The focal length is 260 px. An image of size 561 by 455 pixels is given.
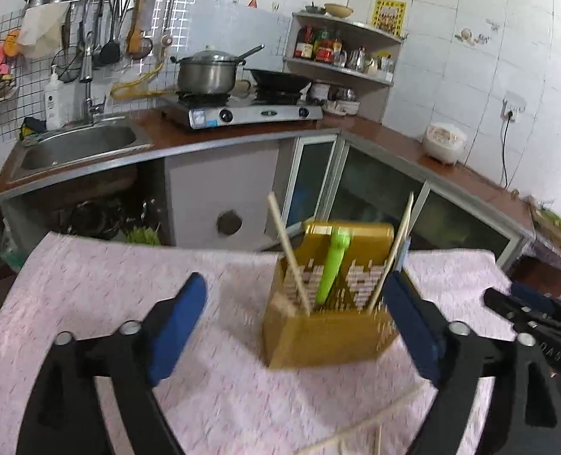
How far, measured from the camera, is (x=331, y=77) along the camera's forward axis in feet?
5.343

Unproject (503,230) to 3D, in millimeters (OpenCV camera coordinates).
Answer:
(930, 34, 803)

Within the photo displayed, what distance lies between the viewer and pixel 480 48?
0.930 m

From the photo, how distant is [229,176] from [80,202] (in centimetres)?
60.7

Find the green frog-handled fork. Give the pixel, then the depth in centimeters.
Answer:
(334, 268), 25.8 centimeters

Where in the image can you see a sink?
(78,145)

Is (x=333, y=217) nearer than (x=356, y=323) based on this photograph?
No

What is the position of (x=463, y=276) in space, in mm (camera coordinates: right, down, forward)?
(402, 118, 470)

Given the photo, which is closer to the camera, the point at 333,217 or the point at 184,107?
the point at 184,107

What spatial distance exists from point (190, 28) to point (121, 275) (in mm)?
1235

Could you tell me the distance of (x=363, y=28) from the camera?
120.7 cm

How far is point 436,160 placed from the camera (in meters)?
1.202

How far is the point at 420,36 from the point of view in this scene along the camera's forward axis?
3.868 feet

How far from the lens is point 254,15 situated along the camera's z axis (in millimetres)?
1125

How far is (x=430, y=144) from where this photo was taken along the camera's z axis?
3.724 ft

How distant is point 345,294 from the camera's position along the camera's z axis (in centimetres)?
30.2

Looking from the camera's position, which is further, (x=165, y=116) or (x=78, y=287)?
(x=165, y=116)

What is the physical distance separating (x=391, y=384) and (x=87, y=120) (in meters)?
1.271

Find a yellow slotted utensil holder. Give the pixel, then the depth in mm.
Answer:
(328, 318), 220 mm

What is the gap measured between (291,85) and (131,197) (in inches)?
37.62

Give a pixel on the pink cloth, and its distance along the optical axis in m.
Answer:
[103, 276], 0.332 m
